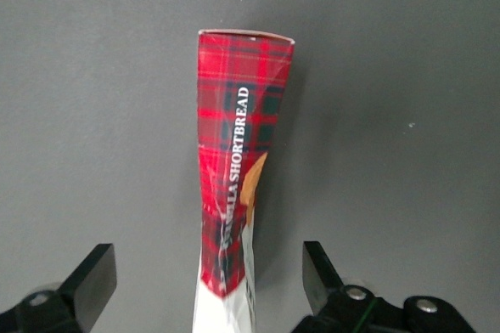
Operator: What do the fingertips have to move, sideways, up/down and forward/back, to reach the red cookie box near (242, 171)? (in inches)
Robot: Right 0.7 in; up 1.7 in; back 0.6 in
